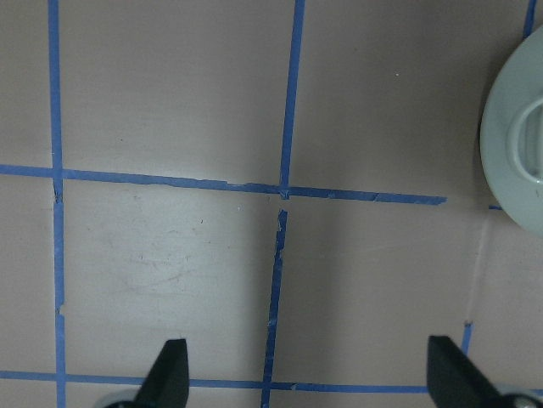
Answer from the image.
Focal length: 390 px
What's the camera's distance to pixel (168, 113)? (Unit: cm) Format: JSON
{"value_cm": 40.8}
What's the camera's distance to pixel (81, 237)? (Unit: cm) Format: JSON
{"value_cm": 42.7}
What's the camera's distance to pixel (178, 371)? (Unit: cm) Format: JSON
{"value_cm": 13.3}
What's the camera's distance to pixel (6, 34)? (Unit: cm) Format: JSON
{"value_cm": 38.4}
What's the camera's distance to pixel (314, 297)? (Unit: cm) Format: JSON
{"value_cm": 45.7}
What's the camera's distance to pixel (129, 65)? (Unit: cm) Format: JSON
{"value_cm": 39.6}
